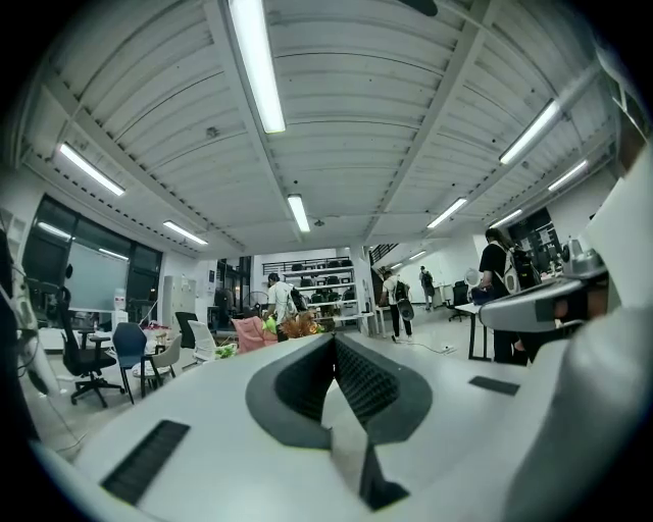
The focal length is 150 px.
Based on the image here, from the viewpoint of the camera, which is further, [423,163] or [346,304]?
[346,304]

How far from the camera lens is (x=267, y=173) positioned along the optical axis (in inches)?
66.91

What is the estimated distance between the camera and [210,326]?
4.081 meters

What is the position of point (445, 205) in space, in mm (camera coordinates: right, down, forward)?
(2766, -1306, 3048)

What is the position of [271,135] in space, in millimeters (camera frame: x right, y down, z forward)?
(-644, -1414, 1398)

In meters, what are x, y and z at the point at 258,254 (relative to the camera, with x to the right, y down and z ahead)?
(-2.074, -0.170, 4.307)

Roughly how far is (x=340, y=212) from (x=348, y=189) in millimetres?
730

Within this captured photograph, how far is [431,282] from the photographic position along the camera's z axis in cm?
474.0

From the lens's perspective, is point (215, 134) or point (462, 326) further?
point (462, 326)

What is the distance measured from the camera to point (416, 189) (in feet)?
8.268

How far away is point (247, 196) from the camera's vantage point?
231.1cm

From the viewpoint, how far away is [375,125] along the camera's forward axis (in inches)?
54.96

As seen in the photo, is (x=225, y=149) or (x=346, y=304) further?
(x=346, y=304)

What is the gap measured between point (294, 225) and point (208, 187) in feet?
5.836

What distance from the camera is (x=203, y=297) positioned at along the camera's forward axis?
13.152ft

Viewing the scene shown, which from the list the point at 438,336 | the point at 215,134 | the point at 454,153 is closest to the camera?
the point at 215,134

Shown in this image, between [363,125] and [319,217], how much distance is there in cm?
202.9

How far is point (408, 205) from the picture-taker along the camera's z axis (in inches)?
119.47

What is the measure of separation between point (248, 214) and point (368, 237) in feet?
9.821

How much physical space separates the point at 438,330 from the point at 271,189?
181.74 inches

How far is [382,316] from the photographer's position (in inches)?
136.88

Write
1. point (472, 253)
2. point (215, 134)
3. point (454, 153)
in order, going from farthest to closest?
point (472, 253) → point (454, 153) → point (215, 134)

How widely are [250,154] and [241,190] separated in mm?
732
